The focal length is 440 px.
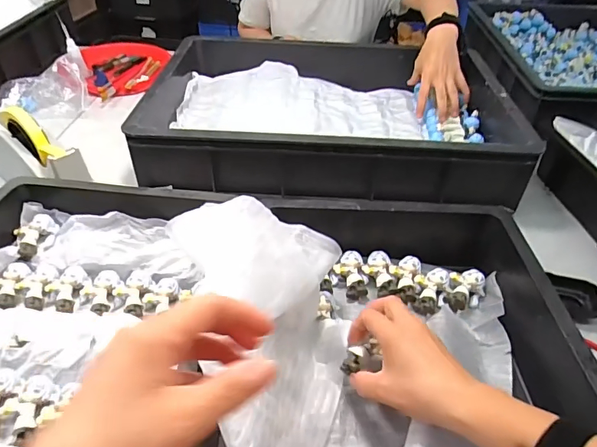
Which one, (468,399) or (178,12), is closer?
(468,399)

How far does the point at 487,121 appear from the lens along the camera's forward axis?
73.4 centimetres

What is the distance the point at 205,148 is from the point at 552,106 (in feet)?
1.841

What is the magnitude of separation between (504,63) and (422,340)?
699mm

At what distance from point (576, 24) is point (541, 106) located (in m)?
0.497

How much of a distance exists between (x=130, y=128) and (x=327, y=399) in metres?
0.417

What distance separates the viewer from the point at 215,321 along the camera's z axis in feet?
0.739

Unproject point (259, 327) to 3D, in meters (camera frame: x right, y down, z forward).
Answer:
(-0.021, 0.058, 0.242)

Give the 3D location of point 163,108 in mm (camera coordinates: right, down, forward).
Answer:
(-219, -187, 708)

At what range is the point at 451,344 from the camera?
45.8cm

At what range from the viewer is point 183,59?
77.5cm

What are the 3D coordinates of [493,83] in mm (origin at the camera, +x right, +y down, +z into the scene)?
(316, -228, 710)

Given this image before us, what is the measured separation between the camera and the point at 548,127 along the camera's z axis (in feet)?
2.252

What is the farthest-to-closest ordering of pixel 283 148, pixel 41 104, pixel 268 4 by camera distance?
1. pixel 268 4
2. pixel 41 104
3. pixel 283 148

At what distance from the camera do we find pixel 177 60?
765 millimetres

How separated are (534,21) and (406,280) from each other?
0.847 metres

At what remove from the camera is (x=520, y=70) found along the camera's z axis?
781mm

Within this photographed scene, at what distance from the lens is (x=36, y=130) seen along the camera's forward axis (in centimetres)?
59.7

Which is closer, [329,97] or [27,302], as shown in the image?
[27,302]

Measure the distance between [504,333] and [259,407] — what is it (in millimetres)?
288

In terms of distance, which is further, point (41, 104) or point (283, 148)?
point (41, 104)

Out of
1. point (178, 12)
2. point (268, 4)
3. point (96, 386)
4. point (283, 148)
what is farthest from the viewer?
point (178, 12)

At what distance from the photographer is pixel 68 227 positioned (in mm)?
524
